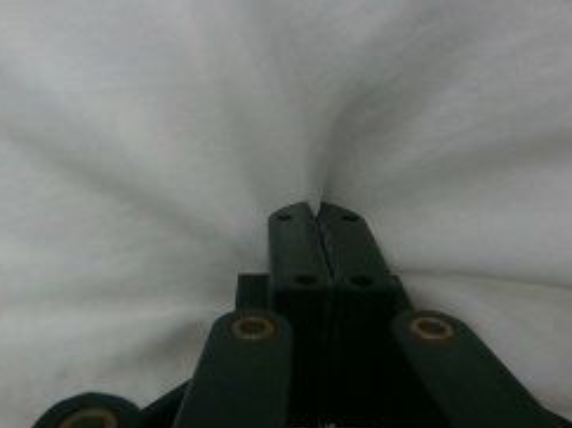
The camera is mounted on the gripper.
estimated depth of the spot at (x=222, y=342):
0.071 m
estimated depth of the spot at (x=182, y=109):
0.174 m
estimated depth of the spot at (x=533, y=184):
0.164 m
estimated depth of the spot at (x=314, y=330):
0.082 m
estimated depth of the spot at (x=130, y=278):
0.170 m
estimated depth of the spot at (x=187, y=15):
0.177 m
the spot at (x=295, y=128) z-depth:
0.169 m
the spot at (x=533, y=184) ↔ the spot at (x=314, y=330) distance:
0.113 m
